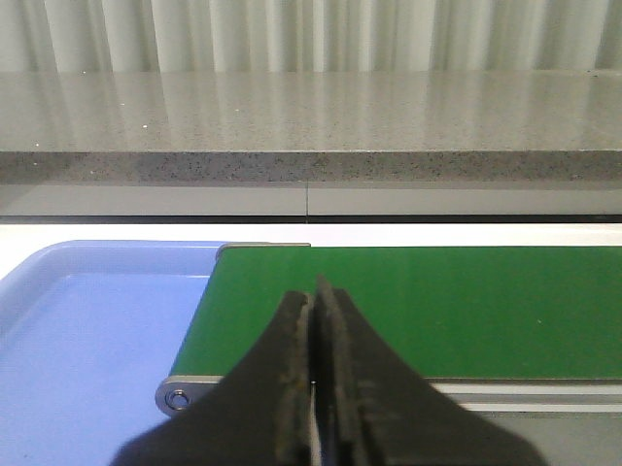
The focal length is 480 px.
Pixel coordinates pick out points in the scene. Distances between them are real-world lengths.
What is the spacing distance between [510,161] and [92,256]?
1.531 feet

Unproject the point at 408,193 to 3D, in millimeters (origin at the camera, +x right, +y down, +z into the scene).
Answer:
(118, -22, 579)

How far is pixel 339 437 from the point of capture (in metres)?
0.076

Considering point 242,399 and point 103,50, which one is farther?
point 103,50

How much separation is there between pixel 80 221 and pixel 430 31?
780 millimetres

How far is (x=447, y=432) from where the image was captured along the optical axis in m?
0.061

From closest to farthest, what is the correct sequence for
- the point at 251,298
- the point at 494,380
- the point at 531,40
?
1. the point at 494,380
2. the point at 251,298
3. the point at 531,40

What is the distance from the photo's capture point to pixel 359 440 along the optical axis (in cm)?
6.7

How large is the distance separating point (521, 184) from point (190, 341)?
43.5 centimetres

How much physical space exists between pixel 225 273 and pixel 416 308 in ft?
0.473

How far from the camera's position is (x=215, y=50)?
1.064 m

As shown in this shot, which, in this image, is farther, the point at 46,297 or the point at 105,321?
the point at 46,297

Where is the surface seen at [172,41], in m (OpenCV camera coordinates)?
(-0.303, -0.371, 1.044)

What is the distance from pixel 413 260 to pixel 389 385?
1.023 ft

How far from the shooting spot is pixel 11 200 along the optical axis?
1.967ft

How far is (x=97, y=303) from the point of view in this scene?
0.442 metres

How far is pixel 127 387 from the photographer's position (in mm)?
349

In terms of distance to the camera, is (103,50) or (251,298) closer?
(251,298)

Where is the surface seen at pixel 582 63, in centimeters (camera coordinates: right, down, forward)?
(57.7, -31.5, 102.4)

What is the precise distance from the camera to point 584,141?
563mm

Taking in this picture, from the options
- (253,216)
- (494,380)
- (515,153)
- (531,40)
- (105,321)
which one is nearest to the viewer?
(494,380)

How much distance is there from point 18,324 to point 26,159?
23.9 centimetres

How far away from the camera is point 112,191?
59.0cm
